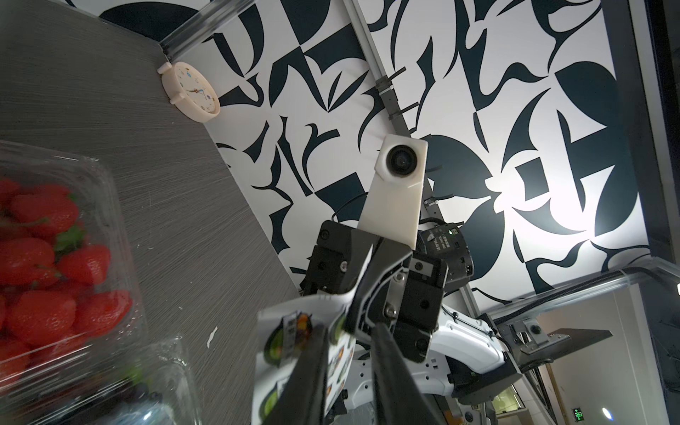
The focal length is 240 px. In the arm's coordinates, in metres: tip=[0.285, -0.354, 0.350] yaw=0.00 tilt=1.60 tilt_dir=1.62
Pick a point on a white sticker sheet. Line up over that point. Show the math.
White sticker sheet: at (290, 331)
Spot straight below the gripper: (344, 339)
Error right in the picture ≈ -0.020 m
Error up in the picture ≈ -0.008 m, after correcting for the viewing angle (in raw pixels, the point is above the landing spot)
Picture right, in the arm's axes = (cos(yaw), sin(yaw)) = (cos(0.00), sin(0.00)) = (1.000, 0.000)
Picture up, in the arm's axes = (-sin(yaw), cos(yaw)) = (0.000, 1.000)
Move = error right * picture right + error up * picture up = -0.020 * (1.000, 0.000) + (-0.008) * (0.000, 1.000) = (-0.020, -0.008) m
Target = tip + move = (0.285, -0.354) + (-0.020, -0.008) = (0.265, -0.362) m
Distance to move = sqrt((-0.020)^2 + (-0.008)^2) = 0.022 m
Lined up already (within 0.02 m)? 0.022 >= 0.02, so no
